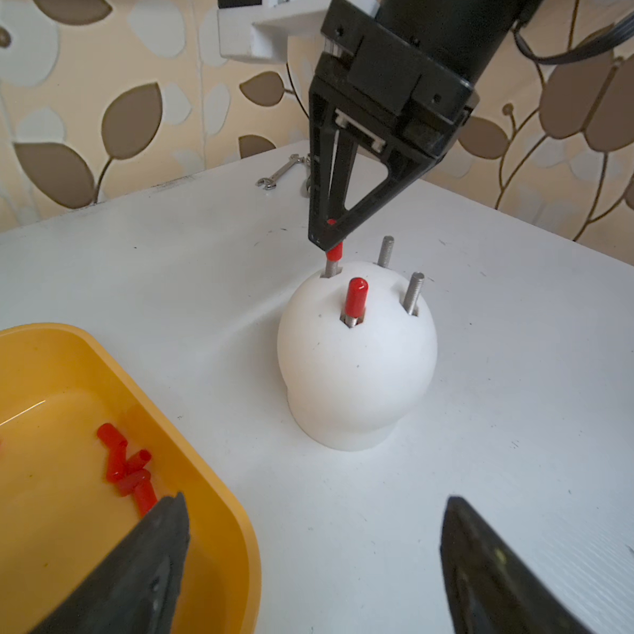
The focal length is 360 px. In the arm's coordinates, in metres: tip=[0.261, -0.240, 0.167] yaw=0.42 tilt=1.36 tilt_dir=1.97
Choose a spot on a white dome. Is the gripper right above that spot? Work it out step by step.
White dome: pixel (357, 375)
Spot straight below the gripper: below the image
Error right in the image ≈ 0.035 m
Error up in the image ≈ 0.109 m
Image right, in the arm's axes = (cos(yaw), sin(yaw)) = (cos(0.42), sin(0.42)) = (0.913, 0.408)
Image up, in the arm's axes = (-sin(yaw), cos(yaw)) = (-0.408, 0.913)
Move = error right × image right + error up × image up = 0.035 × (0.913, 0.408) + 0.109 × (-0.408, 0.913) = (-0.013, 0.114) m
Goal = tip + move = (0.261, -0.240) + (-0.013, 0.114) = (0.248, -0.126) m
Distance to move = √((-0.013)² + 0.114²) = 0.115 m
Lined up (within 0.02 m)? 0.115 ≥ 0.02, so no
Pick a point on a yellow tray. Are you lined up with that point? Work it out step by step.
Yellow tray: pixel (35, 519)
Spot straight below the gripper: below the image
Error right in the image ≈ -0.160 m
Error up in the image ≈ 0.055 m
Image right, in the arm's axes = (cos(yaw), sin(yaw)) = (cos(0.42), sin(0.42)) = (0.913, 0.408)
Image up, in the arm's axes = (-sin(yaw), cos(yaw)) = (-0.408, 0.913)
Move = error right × image right + error up × image up = -0.160 × (0.913, 0.408) + 0.055 × (-0.408, 0.913) = (-0.169, -0.015) m
Goal = tip + move = (0.261, -0.240) + (-0.169, -0.015) = (0.092, -0.255) m
Distance to move = √((-0.169)² + (-0.015)²) = 0.170 m
Lined up (within 0.02 m)? 0.170 ≥ 0.02, so no
